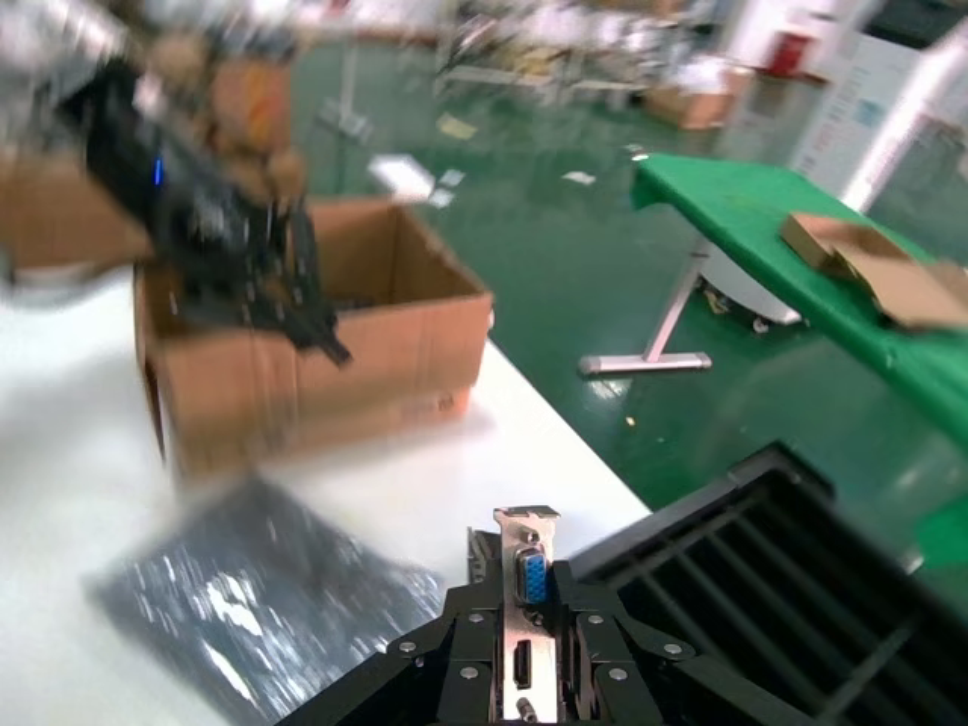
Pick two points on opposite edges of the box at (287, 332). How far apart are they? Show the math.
Real size ≈ 32.3 cm
Endpoints: (142, 368), (483, 285)
Size in pixels = sqrt((483 - 142)^2 + (368 - 285)^2) = 351 px
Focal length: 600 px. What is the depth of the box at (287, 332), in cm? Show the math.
Depth = focal length * real size / size in pixels = 600 * 32.3 / 351 = 55.2 cm
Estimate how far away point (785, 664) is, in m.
0.399
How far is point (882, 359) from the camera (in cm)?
101.3
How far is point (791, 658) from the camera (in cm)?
42.7
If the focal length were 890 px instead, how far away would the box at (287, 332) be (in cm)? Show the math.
Depth = focal length * real size / size in pixels = 890 * 32.3 / 351 = 81.9 cm
